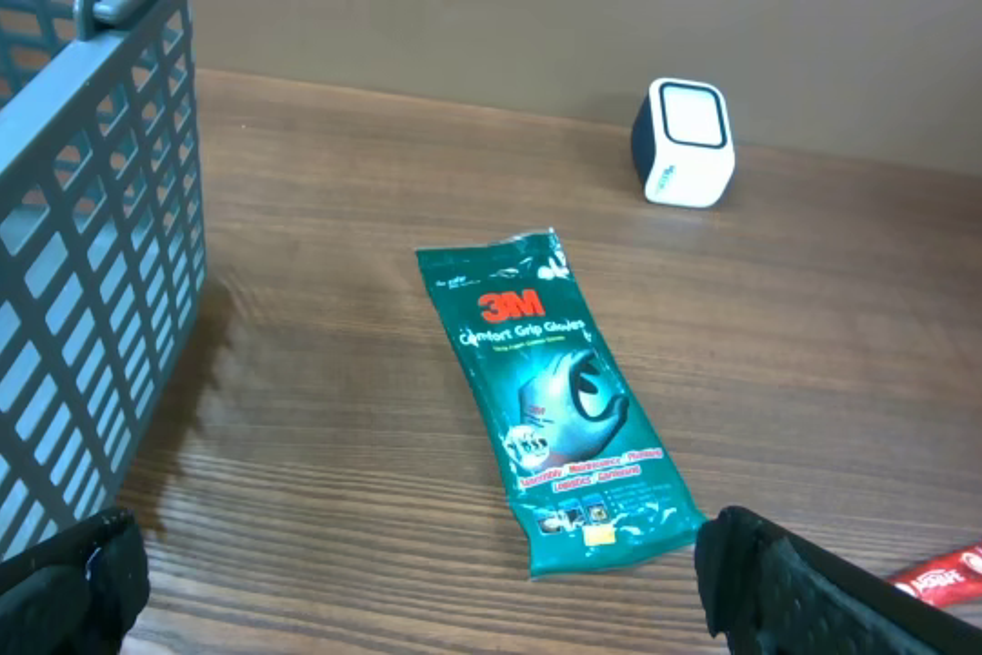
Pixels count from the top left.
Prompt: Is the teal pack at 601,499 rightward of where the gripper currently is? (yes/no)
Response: yes

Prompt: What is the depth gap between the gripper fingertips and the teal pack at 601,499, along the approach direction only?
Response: Along the tool axis, the teal pack at 601,499 sits beyond the tool tip by 23.2 centimeters.

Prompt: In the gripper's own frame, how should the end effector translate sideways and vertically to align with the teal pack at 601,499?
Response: To line the gripper up with the teal pack at 601,499 in its own frame, it should move 11.3 centimeters right and 20.3 centimeters down.

